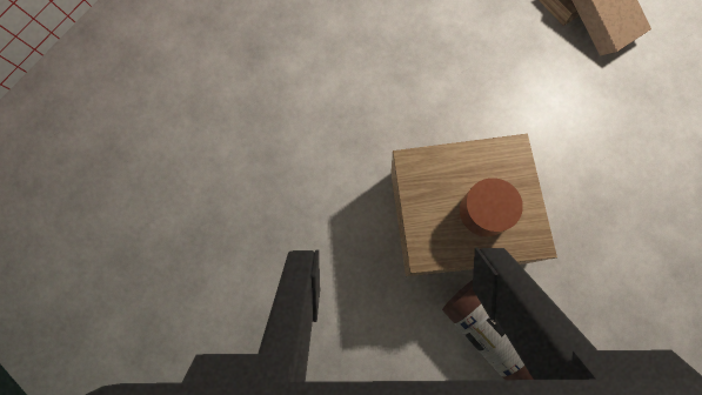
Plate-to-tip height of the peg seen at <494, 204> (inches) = 1.3
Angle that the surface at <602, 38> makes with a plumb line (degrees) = 1
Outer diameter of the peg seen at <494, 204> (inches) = 1.7
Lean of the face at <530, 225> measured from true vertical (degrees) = 90
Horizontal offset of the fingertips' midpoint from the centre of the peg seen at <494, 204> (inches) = 4.1
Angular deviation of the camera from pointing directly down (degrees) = 13
